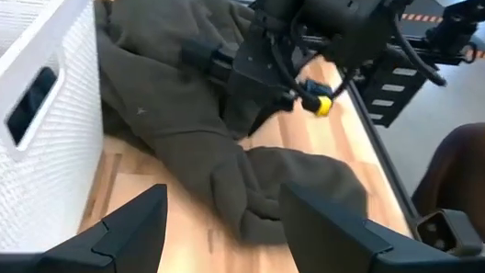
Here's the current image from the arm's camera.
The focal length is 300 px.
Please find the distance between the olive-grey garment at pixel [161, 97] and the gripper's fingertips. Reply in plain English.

The olive-grey garment at pixel [161, 97] is located 262 mm from the end effector's fingertips.

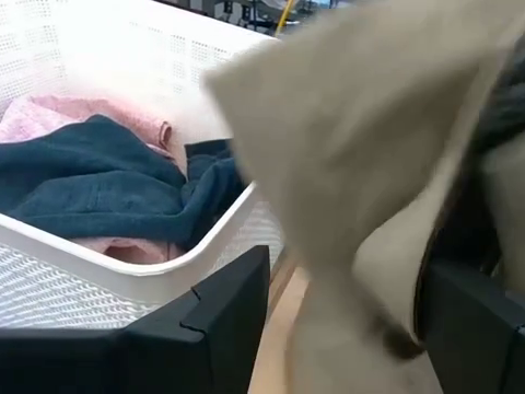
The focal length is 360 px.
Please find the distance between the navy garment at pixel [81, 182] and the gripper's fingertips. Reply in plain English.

The navy garment at pixel [81, 182] is located 258 mm from the end effector's fingertips.

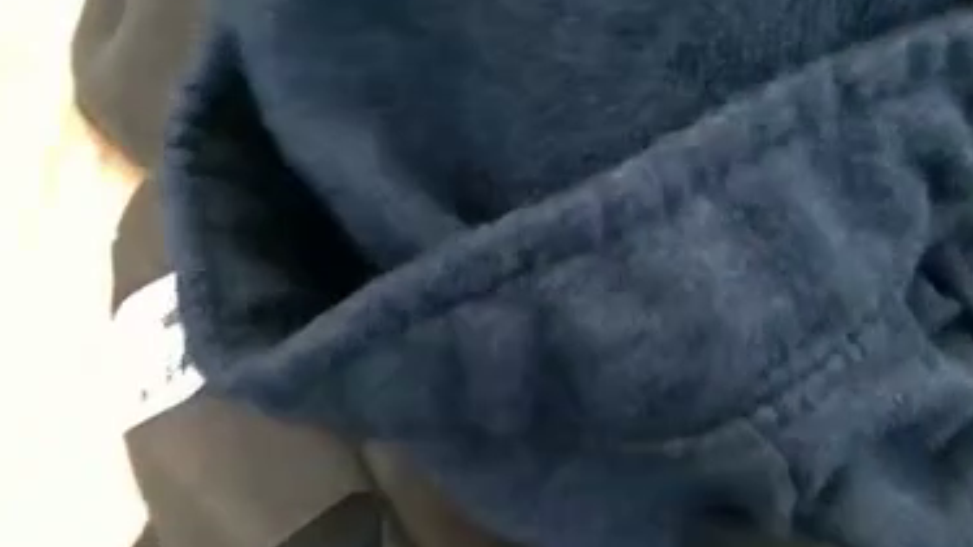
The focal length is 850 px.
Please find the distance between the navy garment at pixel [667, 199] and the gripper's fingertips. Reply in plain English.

The navy garment at pixel [667, 199] is located 46 mm from the end effector's fingertips.

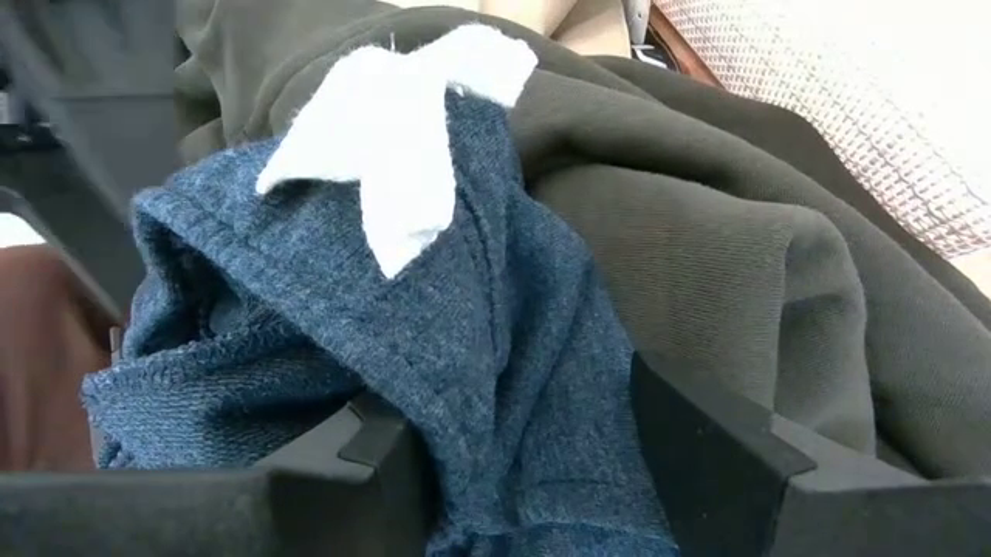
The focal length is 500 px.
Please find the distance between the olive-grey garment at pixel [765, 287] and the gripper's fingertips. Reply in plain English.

The olive-grey garment at pixel [765, 287] is located 52 mm from the end effector's fingertips.

